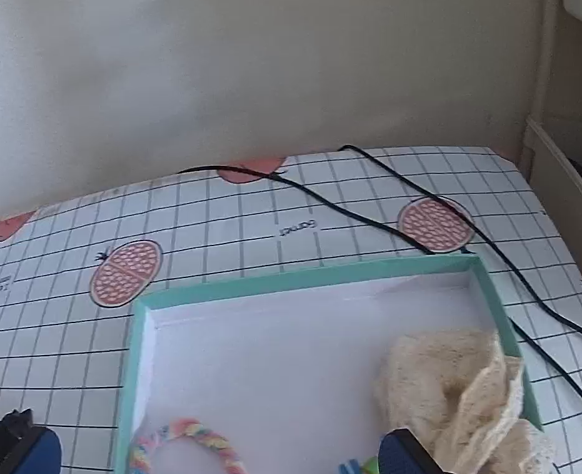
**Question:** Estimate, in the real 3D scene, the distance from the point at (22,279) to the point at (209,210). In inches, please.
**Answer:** 7.8

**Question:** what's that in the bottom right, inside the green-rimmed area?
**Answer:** Crumpled beige cloth

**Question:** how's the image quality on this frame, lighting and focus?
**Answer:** Lighting is a bit dim but even, and the image is slightly soft yet clear enough to make things out.

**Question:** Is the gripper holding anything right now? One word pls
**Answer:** Nothing

